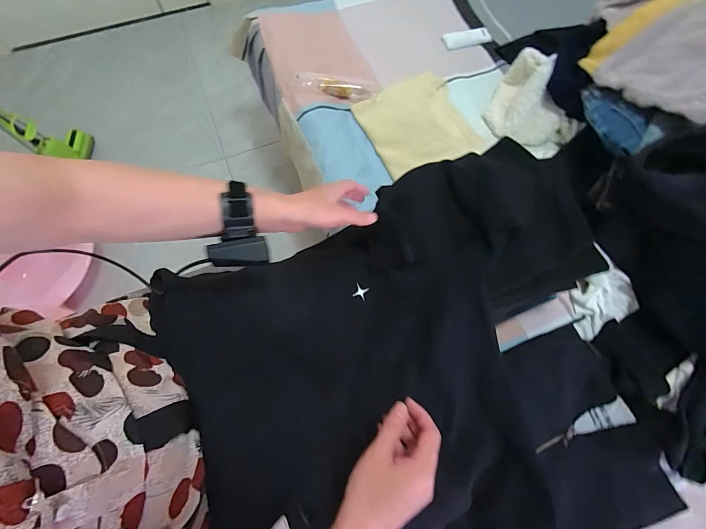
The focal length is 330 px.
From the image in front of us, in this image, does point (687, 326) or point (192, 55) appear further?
point (192, 55)

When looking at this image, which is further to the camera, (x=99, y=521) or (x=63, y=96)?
(x=63, y=96)

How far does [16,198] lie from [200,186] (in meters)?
0.144

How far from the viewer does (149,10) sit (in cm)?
148.3

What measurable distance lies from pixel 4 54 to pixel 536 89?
1.923 m

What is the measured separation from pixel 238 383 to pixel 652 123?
2.761ft

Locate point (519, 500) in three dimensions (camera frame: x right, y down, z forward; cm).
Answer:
(25.1, 35.6, 49.9)

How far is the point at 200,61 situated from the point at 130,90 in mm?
343

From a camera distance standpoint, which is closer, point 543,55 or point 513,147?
point 513,147

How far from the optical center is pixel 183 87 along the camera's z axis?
139.6 cm

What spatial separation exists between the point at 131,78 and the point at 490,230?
165.4 cm

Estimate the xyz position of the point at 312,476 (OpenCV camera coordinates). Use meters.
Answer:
(-0.059, 0.308, 0.480)

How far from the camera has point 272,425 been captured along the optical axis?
1.692 ft

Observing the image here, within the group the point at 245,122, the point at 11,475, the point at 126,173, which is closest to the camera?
the point at 11,475

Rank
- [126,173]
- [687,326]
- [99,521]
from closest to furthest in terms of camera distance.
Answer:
[99,521] → [126,173] → [687,326]

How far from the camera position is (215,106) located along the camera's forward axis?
136.3 cm

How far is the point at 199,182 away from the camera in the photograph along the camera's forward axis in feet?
1.188

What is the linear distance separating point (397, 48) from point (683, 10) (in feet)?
1.841

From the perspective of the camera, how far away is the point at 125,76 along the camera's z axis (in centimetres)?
141.7

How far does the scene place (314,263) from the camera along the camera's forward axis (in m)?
0.553

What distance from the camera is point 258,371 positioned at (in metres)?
0.534

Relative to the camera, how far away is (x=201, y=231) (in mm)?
385

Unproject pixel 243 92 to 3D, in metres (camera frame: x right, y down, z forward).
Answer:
(-0.437, -0.688, 1.330)
